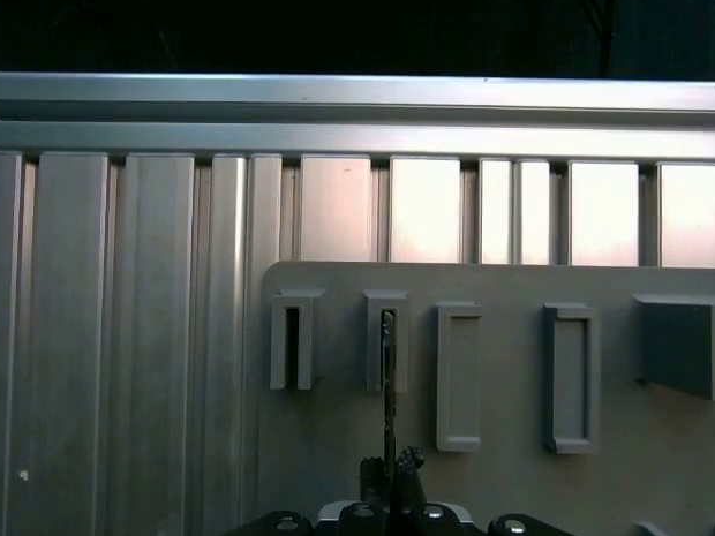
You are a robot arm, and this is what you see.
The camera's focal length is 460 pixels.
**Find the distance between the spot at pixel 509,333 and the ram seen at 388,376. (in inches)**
2.4 in

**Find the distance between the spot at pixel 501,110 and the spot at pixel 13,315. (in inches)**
9.2 in

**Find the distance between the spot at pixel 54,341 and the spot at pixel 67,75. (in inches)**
4.7 in

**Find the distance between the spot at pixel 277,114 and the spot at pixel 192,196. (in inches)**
2.1 in

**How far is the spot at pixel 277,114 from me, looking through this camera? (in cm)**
20.6 cm

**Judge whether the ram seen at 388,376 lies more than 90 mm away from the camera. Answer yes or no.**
yes

